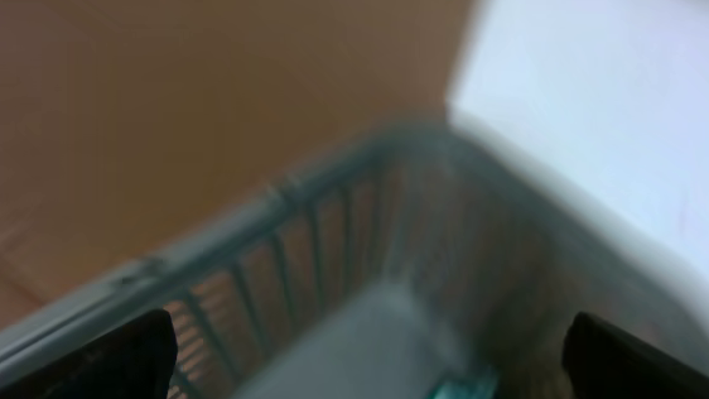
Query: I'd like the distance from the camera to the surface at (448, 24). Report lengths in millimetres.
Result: The surface at (448, 24) lies at roughly 497 mm from the camera.
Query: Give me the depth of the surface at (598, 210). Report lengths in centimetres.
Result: The distance from the camera to the surface at (598, 210) is 53.3 cm.
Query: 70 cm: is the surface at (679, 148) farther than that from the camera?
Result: No
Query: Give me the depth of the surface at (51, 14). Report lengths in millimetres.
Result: From the viewpoint of this photo, the surface at (51, 14) is 243 mm away.
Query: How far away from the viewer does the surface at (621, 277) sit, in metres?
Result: In camera coordinates, the surface at (621, 277) has a depth of 0.276 m.
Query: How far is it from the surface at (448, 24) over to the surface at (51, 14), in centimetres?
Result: A straight line from the surface at (448, 24) to the surface at (51, 14) would be 40.4 cm long.
